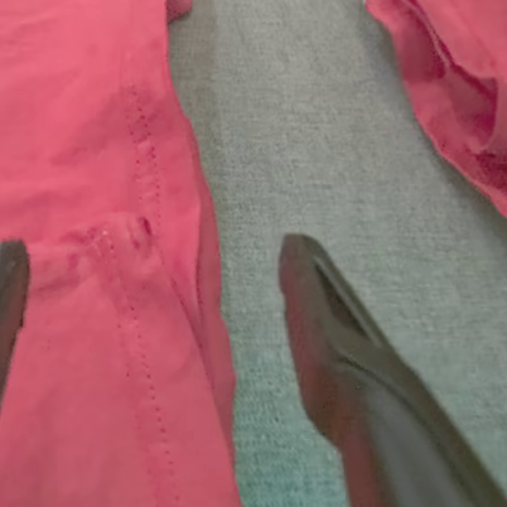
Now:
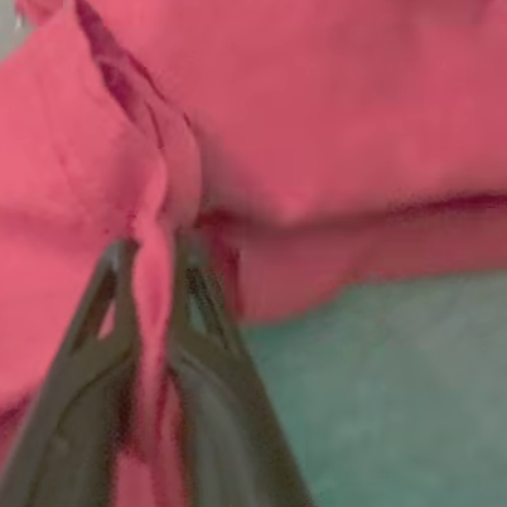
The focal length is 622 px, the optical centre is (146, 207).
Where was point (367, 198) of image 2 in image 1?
out of view
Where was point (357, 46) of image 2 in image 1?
out of view
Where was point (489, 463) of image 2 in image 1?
out of view
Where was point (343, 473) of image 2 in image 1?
out of view
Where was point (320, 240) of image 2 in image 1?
out of view
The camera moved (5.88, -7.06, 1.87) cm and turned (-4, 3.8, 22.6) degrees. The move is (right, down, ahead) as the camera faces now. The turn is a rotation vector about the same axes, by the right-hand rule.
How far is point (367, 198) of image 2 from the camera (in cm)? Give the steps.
In image 1: out of view, so can't triangulate
Depth by eye ≈ 15.2 cm
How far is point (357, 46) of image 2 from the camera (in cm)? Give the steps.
In image 1: out of view, so can't triangulate
Depth by eye ≈ 18.2 cm
